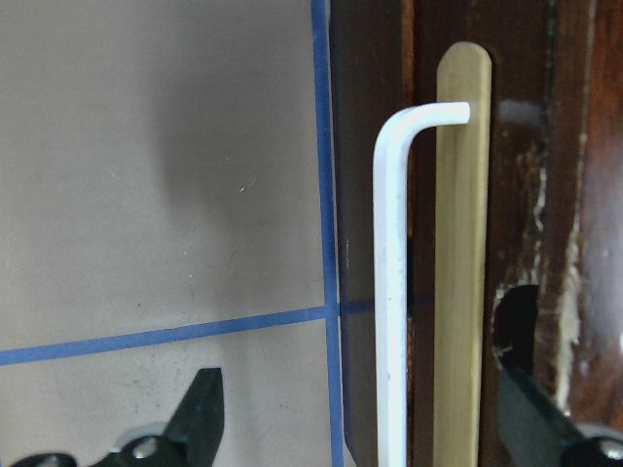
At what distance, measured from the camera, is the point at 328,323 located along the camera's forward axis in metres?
0.346

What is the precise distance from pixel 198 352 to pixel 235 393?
0.044 meters

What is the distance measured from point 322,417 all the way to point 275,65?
0.884 feet

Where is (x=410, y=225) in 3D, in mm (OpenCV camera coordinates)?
(40, -3, 201)

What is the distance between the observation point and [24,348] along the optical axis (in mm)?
302

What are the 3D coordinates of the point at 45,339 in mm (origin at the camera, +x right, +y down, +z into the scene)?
(-184, 72, 304)

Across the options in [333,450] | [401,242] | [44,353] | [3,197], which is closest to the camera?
[401,242]

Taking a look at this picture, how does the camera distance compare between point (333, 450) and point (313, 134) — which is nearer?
point (313, 134)

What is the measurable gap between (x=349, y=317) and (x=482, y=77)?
8.26 inches

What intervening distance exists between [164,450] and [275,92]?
25.2 centimetres

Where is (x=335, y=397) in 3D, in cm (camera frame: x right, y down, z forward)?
(1.3, 13.1, 36.2)

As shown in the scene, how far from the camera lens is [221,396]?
5.46 inches

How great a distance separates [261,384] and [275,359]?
0.075 feet

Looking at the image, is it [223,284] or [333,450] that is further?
[333,450]

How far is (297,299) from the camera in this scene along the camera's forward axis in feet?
1.114

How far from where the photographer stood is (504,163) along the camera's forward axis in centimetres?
15.1

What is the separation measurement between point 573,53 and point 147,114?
24.5 centimetres

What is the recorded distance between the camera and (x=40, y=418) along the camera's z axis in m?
0.314

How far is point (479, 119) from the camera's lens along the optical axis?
155mm

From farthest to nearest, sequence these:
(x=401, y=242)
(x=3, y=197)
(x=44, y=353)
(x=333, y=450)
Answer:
(x=333, y=450)
(x=44, y=353)
(x=3, y=197)
(x=401, y=242)

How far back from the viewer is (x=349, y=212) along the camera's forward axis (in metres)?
0.302

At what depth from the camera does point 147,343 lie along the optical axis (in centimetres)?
32.0

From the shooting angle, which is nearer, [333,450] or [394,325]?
[394,325]
